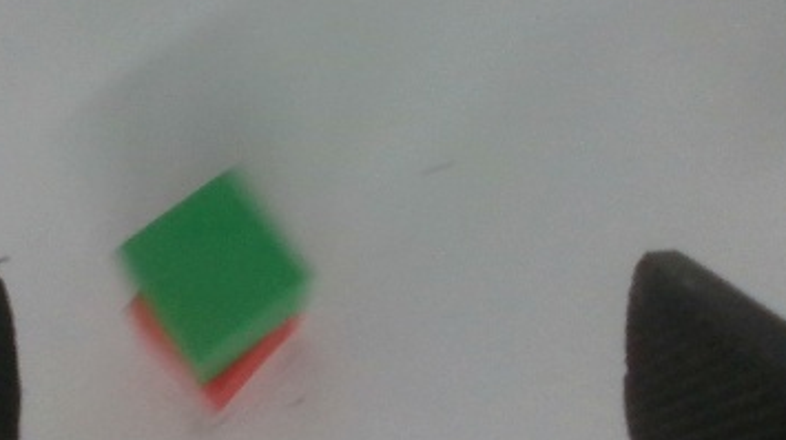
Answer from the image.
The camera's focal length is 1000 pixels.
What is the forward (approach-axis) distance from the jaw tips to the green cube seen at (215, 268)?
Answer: 21.0 centimeters ahead.
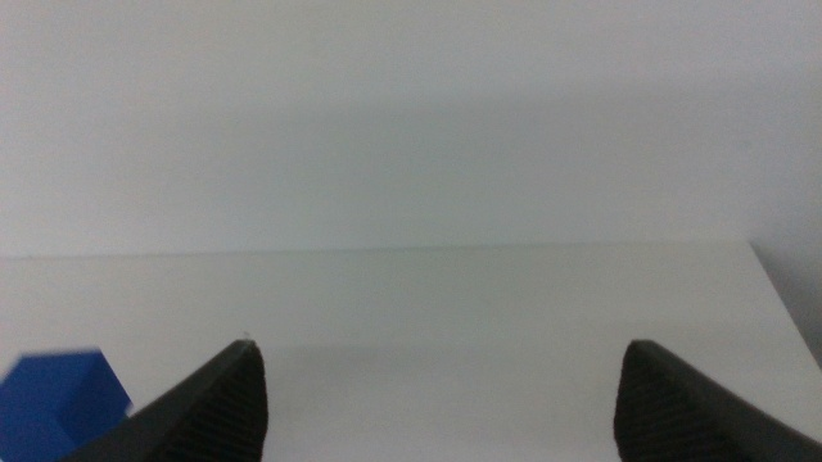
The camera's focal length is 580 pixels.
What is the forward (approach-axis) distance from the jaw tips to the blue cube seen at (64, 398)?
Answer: 17.0 centimeters ahead.
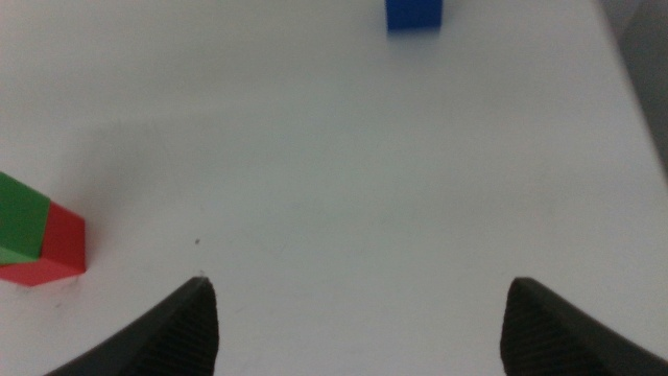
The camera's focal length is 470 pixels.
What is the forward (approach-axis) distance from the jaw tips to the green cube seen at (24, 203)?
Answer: 21.2 centimeters ahead.
